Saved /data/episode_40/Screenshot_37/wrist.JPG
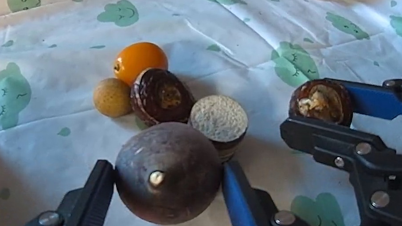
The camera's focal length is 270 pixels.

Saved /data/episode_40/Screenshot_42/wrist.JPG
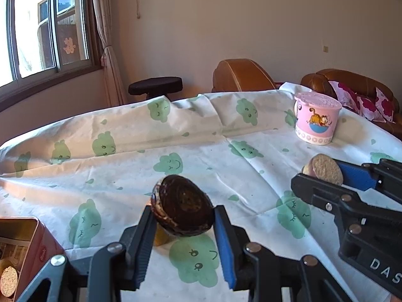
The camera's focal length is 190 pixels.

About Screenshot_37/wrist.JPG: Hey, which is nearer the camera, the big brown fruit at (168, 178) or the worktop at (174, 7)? The big brown fruit
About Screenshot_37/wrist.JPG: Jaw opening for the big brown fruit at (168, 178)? 1.8 in
